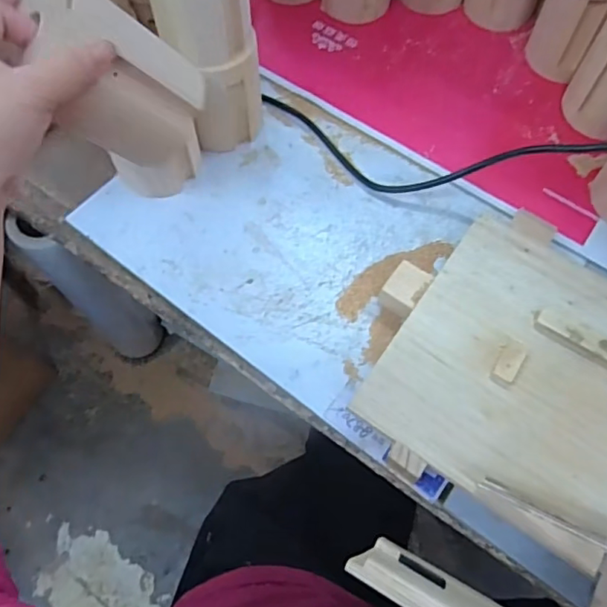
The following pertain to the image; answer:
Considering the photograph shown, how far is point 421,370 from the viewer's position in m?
0.413

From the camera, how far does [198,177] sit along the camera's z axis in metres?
0.523

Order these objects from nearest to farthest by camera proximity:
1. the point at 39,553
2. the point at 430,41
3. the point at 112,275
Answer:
the point at 112,275 → the point at 430,41 → the point at 39,553

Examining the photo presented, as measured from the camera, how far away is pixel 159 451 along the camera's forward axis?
3.654 feet

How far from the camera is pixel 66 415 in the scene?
1.143 meters

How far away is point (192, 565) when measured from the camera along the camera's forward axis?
0.520m

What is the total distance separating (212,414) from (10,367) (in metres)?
0.437

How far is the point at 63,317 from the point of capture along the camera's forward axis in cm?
122.7

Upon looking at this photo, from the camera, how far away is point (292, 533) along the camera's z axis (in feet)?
1.740

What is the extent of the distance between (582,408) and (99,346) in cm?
102.2

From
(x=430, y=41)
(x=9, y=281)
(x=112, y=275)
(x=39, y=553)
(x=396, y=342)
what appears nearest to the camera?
(x=396, y=342)

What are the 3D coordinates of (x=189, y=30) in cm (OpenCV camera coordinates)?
(-8.7, -21.1, 41.9)

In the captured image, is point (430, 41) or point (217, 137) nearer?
point (217, 137)

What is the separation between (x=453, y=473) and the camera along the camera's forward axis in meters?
0.375

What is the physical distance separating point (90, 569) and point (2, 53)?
3.159ft

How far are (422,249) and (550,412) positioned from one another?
174 mm

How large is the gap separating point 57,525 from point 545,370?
0.969 m

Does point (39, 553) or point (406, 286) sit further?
point (39, 553)

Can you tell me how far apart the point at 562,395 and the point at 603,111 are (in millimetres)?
292

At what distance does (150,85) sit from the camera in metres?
0.335

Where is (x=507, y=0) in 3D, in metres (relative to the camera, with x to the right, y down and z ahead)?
(0.220, -0.326, 0.575)

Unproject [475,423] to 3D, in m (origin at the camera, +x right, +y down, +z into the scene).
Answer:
(0.125, 0.086, 0.396)

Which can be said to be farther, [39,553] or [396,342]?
[39,553]
